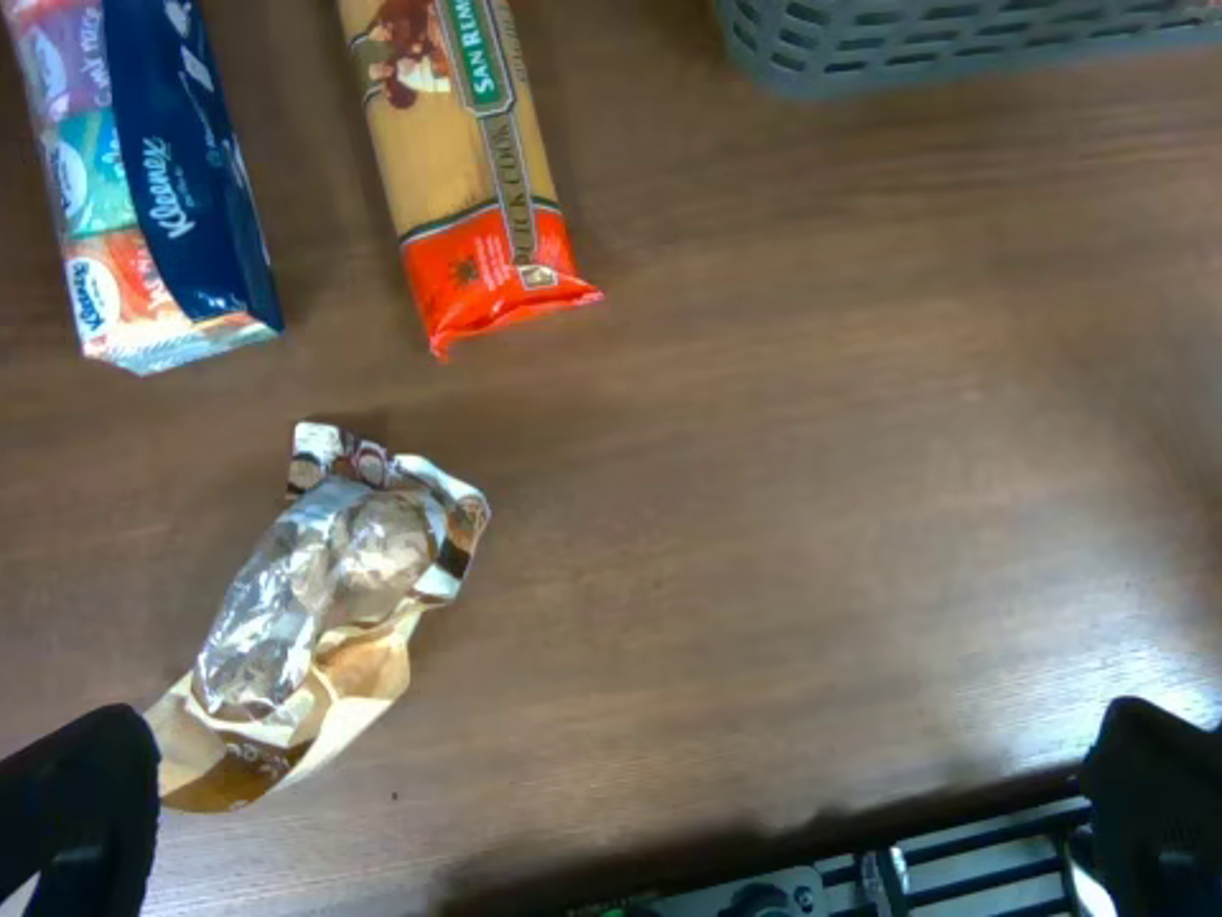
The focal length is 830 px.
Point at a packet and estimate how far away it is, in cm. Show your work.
Position in the image: (171, 291)
Opposite edges: (52, 192), (238, 149)
Apparent size = sqrt((238 - 52)^2 + (192 - 149)^2) = 191 px
Actual size ≈ 8.2 cm
Depth = focal length * actual size / apparent size = 830 * 8.2 / 191 = 35.6 cm
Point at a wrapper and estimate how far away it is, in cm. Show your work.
Position in the image: (301, 673)
Opposite edges: (218, 810), (405, 457)
Apparent size = sqrt((405 - 218)^2 + (810 - 457)^2) = 399 px
Actual size ≈ 18.1 cm
Depth = focal length * actual size / apparent size = 830 * 18.1 / 399 = 37.7 cm
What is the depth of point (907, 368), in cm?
44.6
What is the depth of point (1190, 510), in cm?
45.4
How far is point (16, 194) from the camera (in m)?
0.413
